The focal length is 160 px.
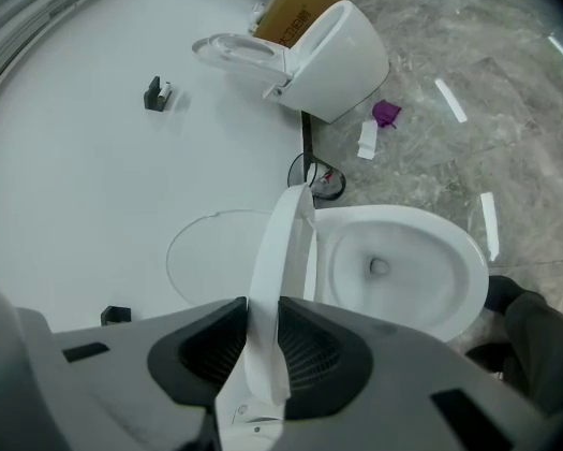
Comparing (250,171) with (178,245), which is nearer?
(178,245)

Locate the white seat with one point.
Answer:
[278, 262]

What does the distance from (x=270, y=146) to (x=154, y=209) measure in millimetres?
780

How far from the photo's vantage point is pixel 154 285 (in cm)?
57.1

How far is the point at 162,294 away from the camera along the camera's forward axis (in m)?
0.584

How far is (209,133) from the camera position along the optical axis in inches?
30.44

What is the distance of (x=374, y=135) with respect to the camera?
2.491 ft

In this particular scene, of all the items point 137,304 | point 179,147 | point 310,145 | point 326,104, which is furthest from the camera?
point 310,145

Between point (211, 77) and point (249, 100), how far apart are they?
0.308m

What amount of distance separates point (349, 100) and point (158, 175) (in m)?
1.160

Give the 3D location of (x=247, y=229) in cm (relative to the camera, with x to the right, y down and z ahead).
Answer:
(-11.8, 1.3, 54.7)

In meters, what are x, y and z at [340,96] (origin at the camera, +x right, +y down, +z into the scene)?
(0.371, -0.764, 0.795)

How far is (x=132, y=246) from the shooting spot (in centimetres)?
53.3

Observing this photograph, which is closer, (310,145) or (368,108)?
(368,108)

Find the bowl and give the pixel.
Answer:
(401, 270)

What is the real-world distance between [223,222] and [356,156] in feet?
2.685

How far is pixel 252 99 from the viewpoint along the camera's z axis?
0.950 metres

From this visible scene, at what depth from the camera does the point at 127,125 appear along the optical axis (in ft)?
1.713

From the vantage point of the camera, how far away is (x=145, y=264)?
0.558 meters
